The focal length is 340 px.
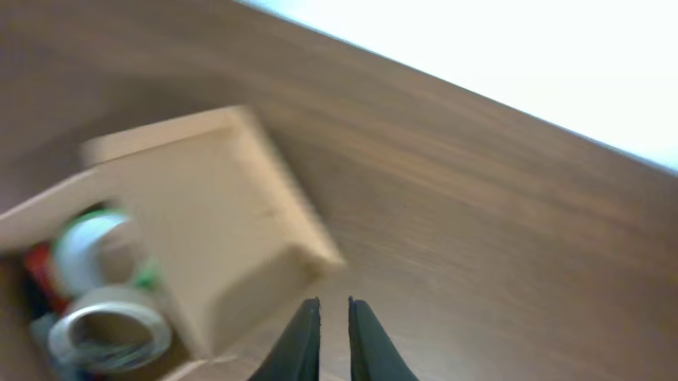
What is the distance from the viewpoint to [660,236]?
0.44 m

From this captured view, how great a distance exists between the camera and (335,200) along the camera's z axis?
0.41 m

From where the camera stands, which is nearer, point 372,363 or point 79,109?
point 372,363

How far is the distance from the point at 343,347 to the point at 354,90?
30.7 centimetres

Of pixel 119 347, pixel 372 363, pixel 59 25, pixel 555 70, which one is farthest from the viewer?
pixel 59 25

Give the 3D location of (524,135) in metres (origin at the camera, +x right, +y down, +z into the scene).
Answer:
(0.247, -0.070, 0.447)

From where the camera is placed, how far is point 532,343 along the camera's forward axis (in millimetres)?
396

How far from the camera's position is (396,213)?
0.41 metres

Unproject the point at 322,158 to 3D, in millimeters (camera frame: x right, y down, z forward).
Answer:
(-16, -38, 418)

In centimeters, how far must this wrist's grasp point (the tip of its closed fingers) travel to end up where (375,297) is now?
31.2

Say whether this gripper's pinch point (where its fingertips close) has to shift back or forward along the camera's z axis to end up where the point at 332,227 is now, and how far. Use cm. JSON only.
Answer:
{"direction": "forward", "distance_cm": 30.8}

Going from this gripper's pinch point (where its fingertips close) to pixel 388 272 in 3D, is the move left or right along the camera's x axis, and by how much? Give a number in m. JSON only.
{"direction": "right", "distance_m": 0.061}

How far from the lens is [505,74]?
410 millimetres

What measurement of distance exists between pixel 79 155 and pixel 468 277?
47.5 centimetres

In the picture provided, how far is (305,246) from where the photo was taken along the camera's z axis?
0.38 meters

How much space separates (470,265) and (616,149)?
0.861ft

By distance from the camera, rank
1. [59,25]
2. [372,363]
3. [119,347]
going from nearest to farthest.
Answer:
[372,363], [119,347], [59,25]

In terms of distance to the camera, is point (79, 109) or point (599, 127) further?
point (599, 127)

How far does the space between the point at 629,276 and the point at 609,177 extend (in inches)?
4.99

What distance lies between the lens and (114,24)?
42.9 centimetres

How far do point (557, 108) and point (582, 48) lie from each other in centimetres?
11.1

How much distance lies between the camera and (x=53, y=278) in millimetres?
342

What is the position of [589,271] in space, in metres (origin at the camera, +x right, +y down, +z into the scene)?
(0.312, 0.101, 0.419)

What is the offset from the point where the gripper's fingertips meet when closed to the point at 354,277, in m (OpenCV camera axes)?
(0.021, 0.066, 0.298)

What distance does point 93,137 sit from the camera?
1.311 feet

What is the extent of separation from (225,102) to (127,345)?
28.6cm

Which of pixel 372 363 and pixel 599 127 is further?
pixel 599 127
